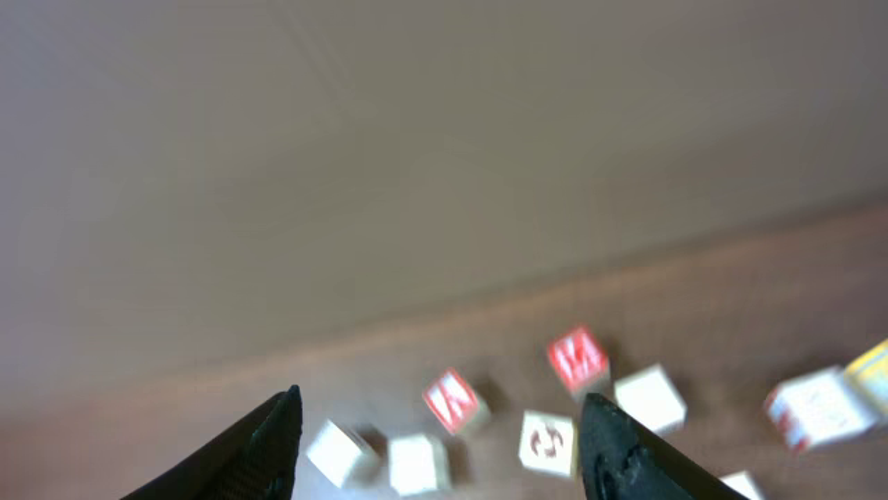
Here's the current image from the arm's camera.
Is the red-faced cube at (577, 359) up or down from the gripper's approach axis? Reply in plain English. Move the gripper down.
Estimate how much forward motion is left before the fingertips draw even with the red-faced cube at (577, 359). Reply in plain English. Something like 6.6 in.
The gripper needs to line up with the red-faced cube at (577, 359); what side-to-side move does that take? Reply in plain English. Should be 3.5 in right.
